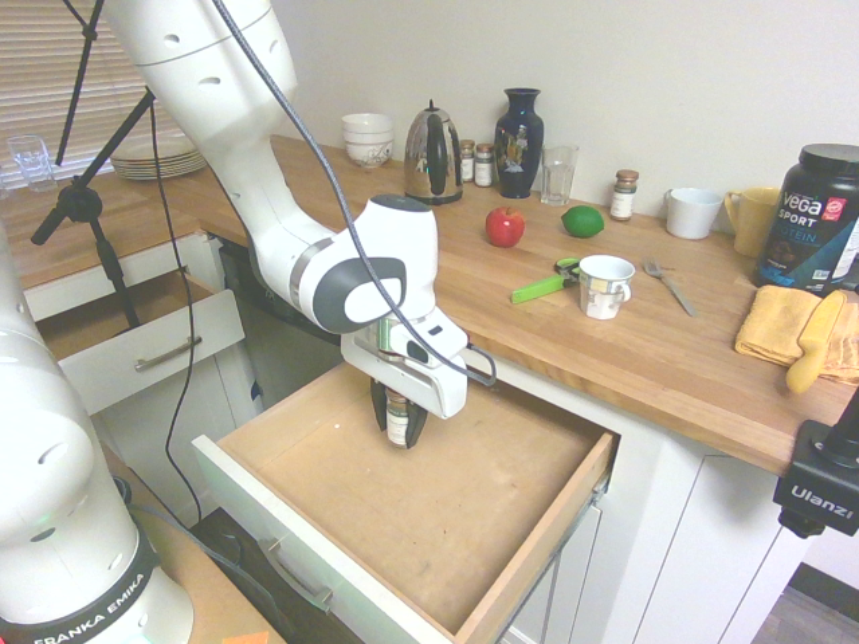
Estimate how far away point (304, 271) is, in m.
0.526
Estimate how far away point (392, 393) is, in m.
0.733
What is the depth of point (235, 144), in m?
0.414
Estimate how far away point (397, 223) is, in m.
0.547
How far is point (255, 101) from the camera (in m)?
0.383
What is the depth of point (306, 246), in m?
0.545
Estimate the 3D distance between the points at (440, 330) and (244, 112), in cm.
32.6
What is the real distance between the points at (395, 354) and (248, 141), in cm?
31.0
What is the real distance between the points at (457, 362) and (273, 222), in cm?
26.4
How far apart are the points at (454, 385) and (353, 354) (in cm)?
17.2
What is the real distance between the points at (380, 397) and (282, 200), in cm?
30.3
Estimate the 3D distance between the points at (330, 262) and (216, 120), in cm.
16.9
